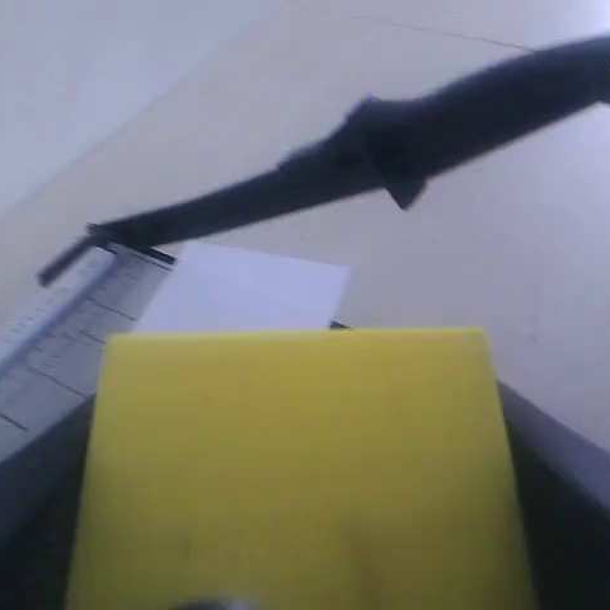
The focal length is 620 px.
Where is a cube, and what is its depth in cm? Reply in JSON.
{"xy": [294, 470], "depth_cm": 8.9}
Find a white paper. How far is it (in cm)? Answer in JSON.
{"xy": [256, 289], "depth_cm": 35.5}
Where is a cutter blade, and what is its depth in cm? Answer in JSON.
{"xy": [427, 134], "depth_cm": 21.4}
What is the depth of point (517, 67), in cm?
19.3
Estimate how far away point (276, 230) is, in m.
0.430
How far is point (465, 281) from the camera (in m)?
0.385
